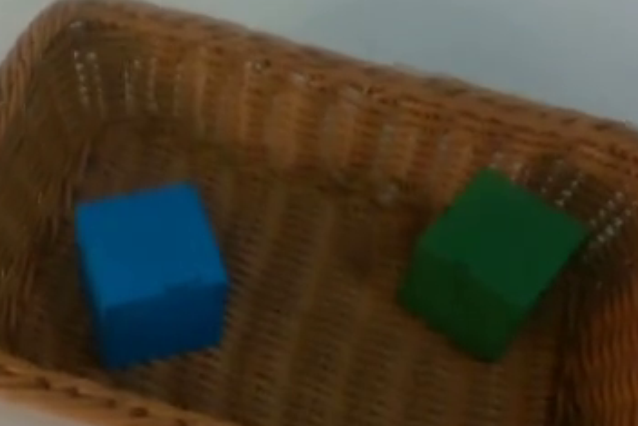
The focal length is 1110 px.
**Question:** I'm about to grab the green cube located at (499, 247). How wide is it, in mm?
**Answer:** about 50 millimetres

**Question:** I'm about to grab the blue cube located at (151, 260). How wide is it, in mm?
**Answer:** about 53 millimetres

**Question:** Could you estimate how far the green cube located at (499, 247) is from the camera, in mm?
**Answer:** about 438 millimetres

